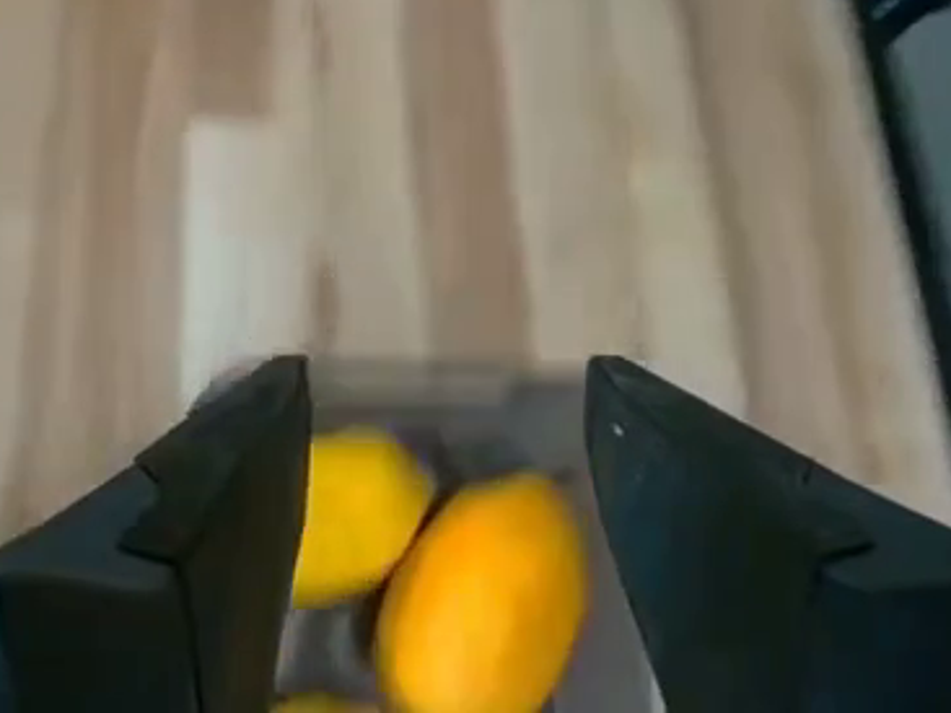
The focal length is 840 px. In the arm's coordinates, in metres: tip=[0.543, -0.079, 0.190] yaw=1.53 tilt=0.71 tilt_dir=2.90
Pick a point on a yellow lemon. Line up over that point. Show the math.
Yellow lemon: at (366, 478)
Spot straight below the gripper: (329, 488)
Gap right in the picture ≈ 0.011 m
Gap up in the picture ≈ 0.003 m
Picture right, in the arm's axes = (cos(yaw), sin(yaw)) = (cos(1.53), sin(1.53)) = (0.041, 0.999)
Picture up, in the arm's axes = (-sin(yaw), cos(yaw)) = (-0.999, 0.041)
Move = gap right × picture right + gap up × picture up = 0.011 × (0.041, 0.999) + 0.003 × (-0.999, 0.041) = (-0.003, 0.011) m
Target = tip + move = (0.543, -0.079) + (-0.003, 0.011) = (0.540, -0.068) m
Distance to move = √((-0.003)² + 0.011²) = 0.011 m
Lined up before the move (within 0.02 m)? 0.011 < 0.02, so yes
